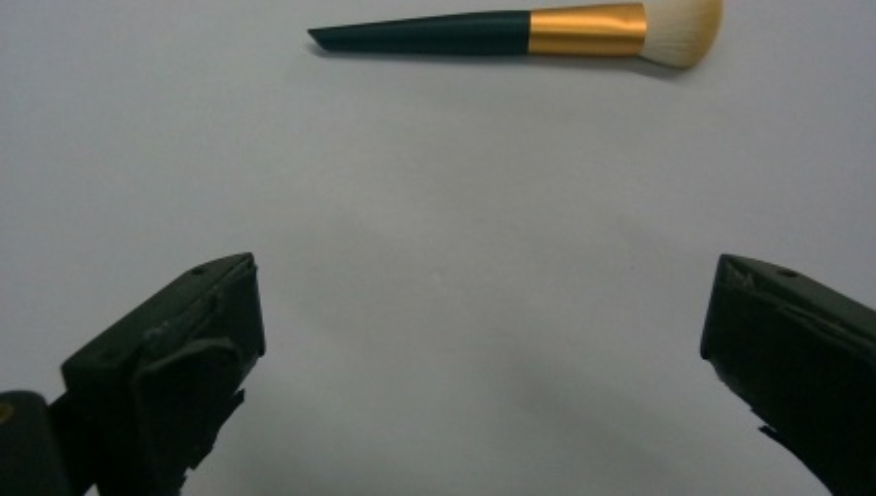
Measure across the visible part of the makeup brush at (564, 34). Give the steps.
Real span ≈ 16.8 cm
Endpoints: (310, 34), (715, 34)
Span in the image = 715 − 310 = 405 px
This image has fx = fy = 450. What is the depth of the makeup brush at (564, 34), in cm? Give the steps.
Depth = focal length × real span / span in the image = 450 × 16.8 / 405 = 18.7 cm
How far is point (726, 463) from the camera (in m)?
0.13
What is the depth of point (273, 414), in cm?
14.6
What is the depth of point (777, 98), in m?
0.18
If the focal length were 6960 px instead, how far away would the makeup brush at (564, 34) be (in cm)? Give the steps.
Depth = focal length × real span / span in the image = 6960 × 16.8 / 405 = 288.7 cm
